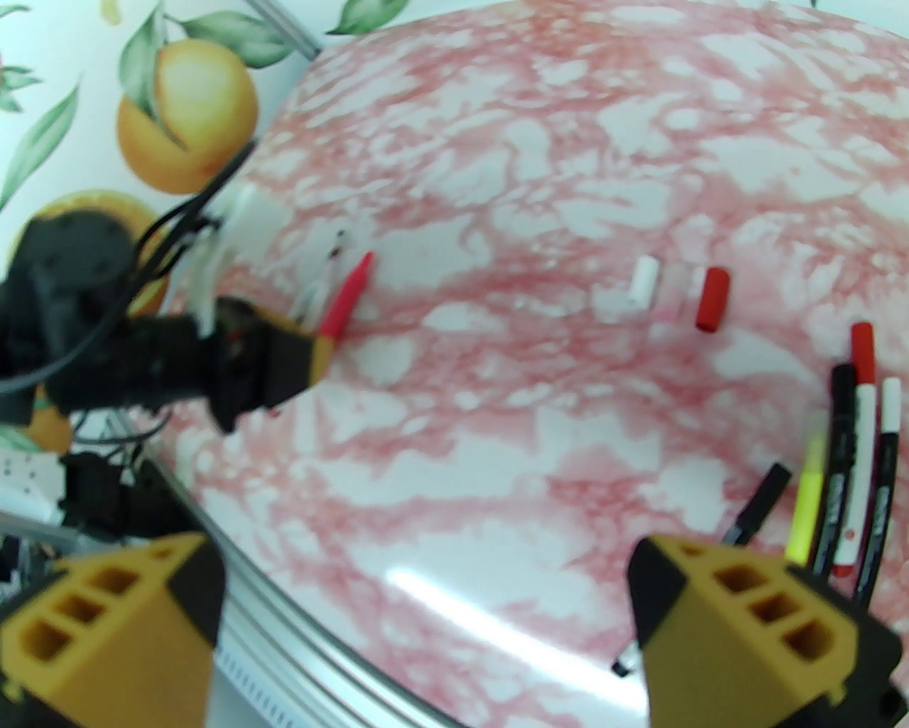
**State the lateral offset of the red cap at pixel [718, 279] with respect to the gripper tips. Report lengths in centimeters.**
Right: 17.3 centimeters.

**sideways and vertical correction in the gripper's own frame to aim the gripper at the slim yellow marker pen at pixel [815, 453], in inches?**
Right: 8.1 inches / down: 2.0 inches.

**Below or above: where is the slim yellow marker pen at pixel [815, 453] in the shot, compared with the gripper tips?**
Above.

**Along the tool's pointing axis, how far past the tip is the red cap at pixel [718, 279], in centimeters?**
17.5 centimeters.

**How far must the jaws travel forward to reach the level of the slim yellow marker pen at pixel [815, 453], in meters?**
0.074 meters.

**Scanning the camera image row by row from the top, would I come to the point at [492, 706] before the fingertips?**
No.

